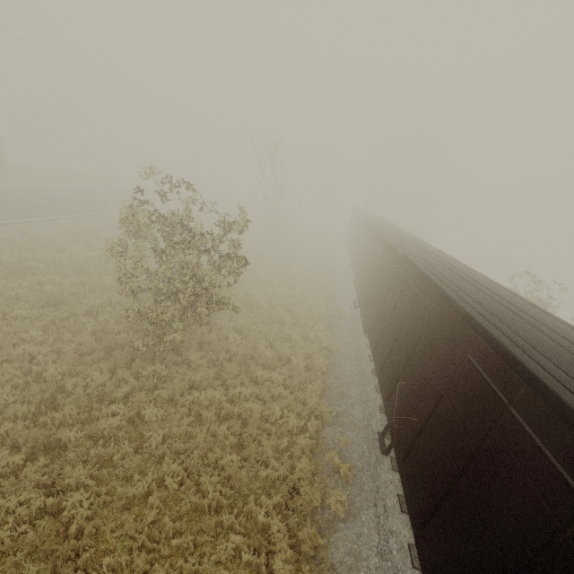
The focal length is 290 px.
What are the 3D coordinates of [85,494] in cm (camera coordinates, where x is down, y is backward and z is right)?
(396, -547, -384)

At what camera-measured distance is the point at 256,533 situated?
5668 mm

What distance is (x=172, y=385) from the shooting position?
8.36m

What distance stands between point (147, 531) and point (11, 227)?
1794 cm

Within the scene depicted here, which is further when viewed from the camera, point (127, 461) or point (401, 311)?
point (401, 311)

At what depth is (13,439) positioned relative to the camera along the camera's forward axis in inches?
246

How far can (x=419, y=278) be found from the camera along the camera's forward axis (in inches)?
336

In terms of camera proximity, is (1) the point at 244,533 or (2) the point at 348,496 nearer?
(1) the point at 244,533

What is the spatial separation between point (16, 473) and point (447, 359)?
9003 mm

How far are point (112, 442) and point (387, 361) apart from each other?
7.70m

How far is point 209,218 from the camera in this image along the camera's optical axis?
3078 cm

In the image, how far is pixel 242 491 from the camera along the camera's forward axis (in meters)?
6.66

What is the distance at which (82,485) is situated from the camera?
5832mm

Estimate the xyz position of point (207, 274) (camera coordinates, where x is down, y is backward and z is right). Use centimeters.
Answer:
(-34, -805, -223)

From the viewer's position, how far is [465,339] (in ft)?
17.7

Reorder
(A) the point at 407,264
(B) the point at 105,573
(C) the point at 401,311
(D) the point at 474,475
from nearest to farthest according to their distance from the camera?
(D) the point at 474,475 < (B) the point at 105,573 < (C) the point at 401,311 < (A) the point at 407,264

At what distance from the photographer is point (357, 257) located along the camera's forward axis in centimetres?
2131

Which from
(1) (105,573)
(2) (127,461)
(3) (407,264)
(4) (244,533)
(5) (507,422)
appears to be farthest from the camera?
(3) (407,264)

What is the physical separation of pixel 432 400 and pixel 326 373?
584 centimetres

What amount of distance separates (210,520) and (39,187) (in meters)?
29.0

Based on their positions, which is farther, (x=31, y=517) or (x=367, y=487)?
(x=367, y=487)

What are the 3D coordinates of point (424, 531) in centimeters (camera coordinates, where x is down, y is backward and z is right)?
(410, -481, 231)
